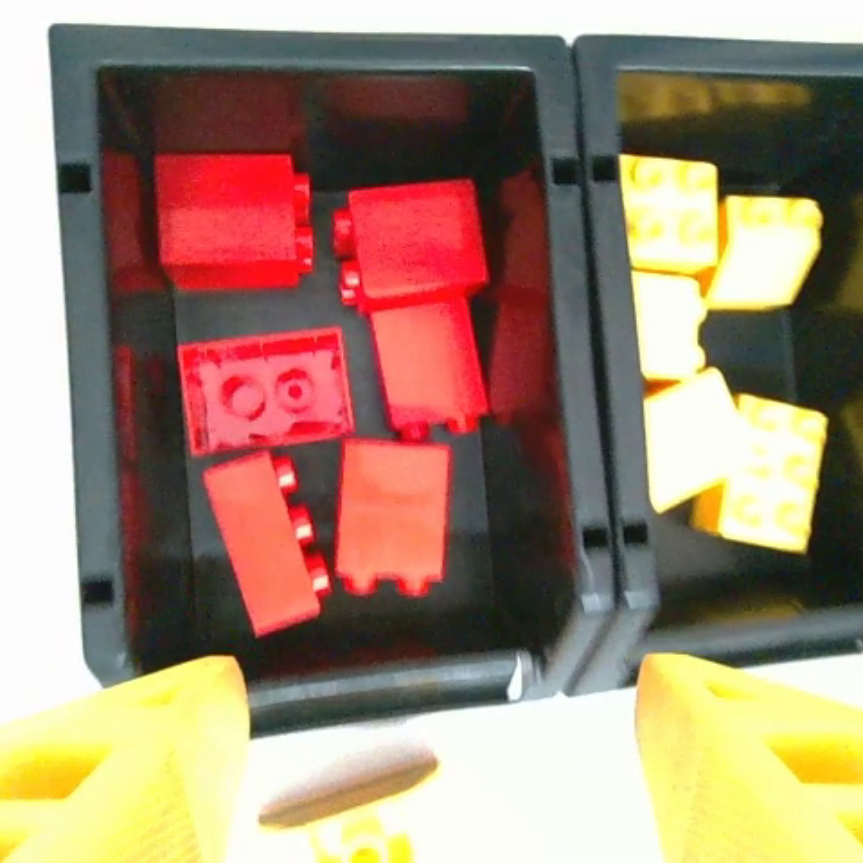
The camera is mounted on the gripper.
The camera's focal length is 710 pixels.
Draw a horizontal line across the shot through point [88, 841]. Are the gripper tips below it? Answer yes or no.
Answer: No
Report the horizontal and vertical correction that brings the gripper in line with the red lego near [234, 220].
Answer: Left by 2.3 inches; up by 1.5 inches
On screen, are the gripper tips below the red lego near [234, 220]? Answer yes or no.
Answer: Yes
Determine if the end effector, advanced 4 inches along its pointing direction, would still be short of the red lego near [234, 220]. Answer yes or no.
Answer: Yes
